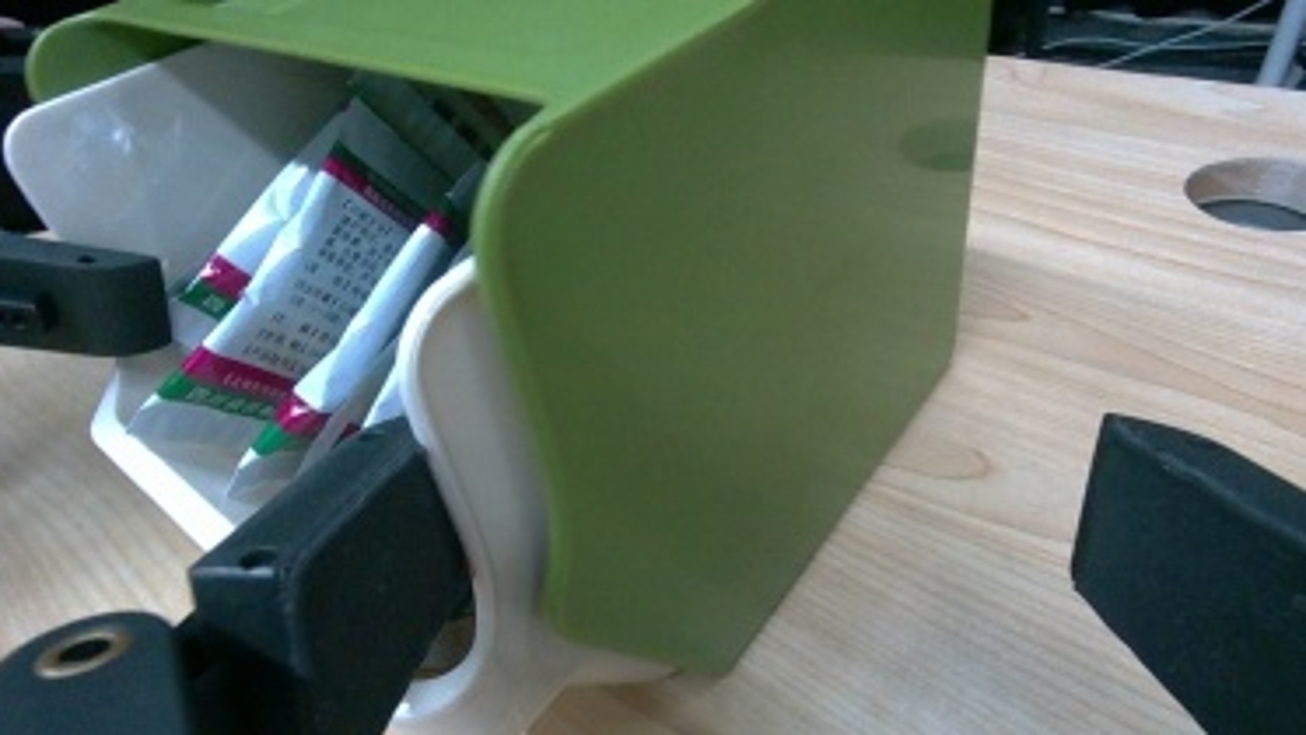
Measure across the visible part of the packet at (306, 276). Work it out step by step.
Actual span ~ 8.0 cm
Edge pixels: (191, 444), (400, 141)
Apparent span = sqrt((400 - 191)**2 + (444 - 141)**2) = 368 px
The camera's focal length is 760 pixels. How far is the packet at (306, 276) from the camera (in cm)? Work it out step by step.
Distance = focal length * actual span / apparent span = 760 * 8.0 / 368 = 16.5 cm
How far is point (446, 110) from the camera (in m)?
0.167
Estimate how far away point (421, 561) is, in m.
0.081
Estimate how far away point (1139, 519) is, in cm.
8.4
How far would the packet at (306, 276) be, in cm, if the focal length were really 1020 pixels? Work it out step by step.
Distance = focal length * actual span / apparent span = 1020 * 8.0 / 368 = 22.2 cm
